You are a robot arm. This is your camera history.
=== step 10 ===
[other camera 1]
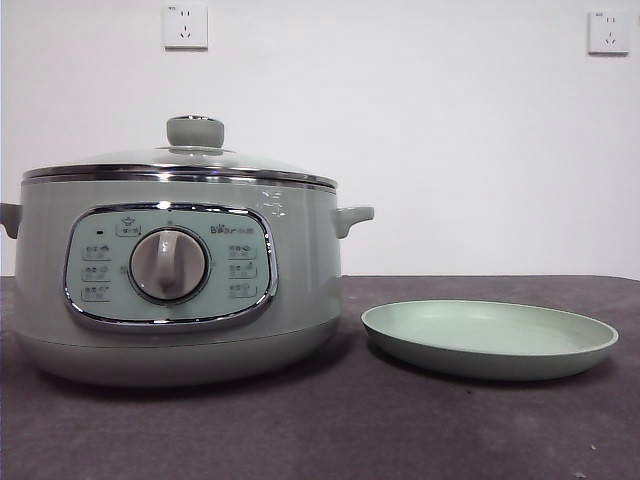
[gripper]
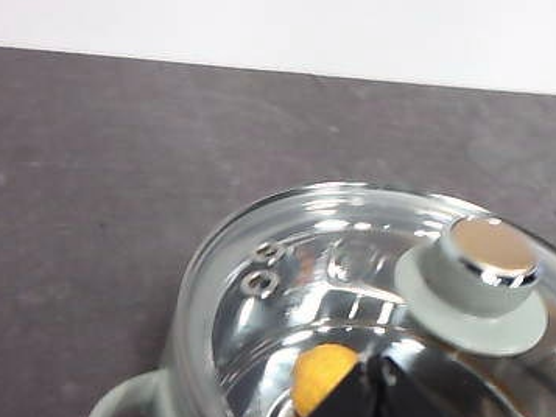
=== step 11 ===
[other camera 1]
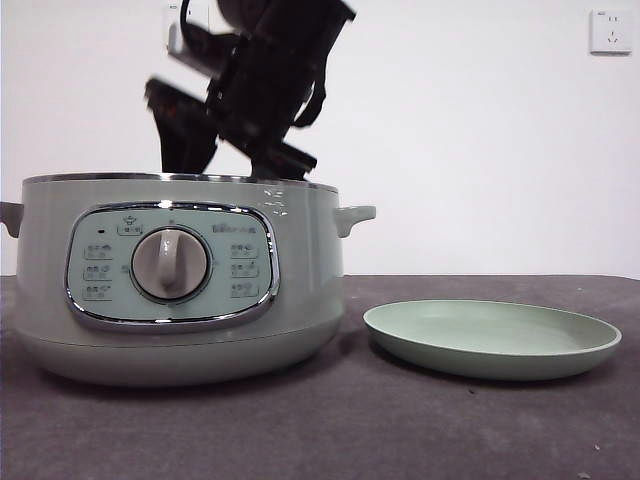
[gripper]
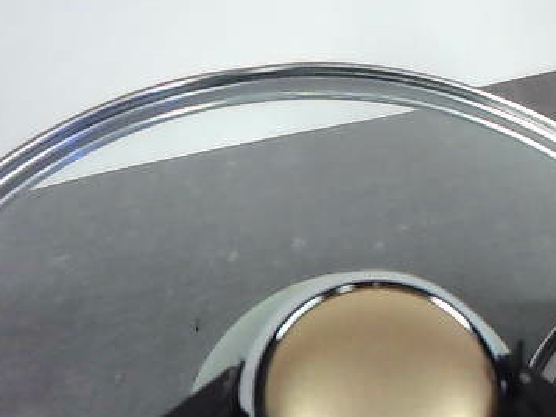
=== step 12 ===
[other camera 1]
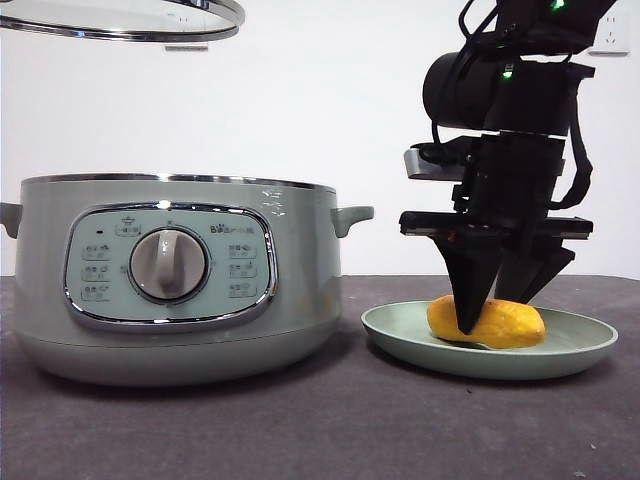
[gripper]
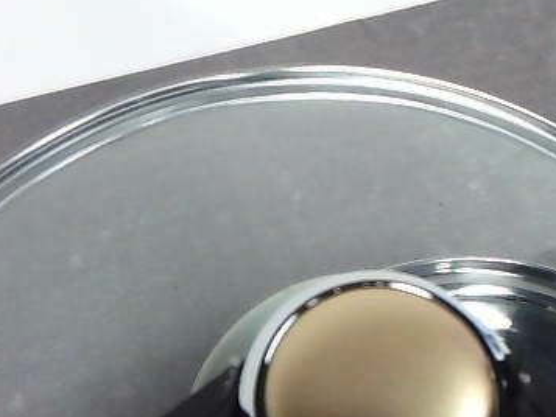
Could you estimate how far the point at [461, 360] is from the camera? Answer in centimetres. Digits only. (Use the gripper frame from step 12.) 10.6
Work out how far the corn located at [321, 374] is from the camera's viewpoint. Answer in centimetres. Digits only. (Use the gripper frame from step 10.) 36.3
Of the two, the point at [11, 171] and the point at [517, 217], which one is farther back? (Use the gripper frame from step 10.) point at [517, 217]
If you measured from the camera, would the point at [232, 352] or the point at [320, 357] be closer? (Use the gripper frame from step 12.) point at [320, 357]
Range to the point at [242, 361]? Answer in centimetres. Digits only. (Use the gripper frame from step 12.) 12.5
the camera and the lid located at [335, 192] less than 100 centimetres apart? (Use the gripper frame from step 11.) Yes.
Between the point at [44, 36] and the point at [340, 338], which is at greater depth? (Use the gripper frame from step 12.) point at [44, 36]
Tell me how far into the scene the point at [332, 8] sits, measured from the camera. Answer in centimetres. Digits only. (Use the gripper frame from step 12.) 78.7
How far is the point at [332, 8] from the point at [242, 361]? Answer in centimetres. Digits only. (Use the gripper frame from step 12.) 71.0
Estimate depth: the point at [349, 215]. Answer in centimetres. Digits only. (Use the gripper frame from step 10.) 39.2
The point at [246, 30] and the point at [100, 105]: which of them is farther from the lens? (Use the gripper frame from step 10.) point at [246, 30]
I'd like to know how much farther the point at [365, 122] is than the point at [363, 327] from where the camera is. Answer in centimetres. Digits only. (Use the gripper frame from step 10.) 40.5
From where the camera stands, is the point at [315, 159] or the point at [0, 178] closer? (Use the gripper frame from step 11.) point at [0, 178]
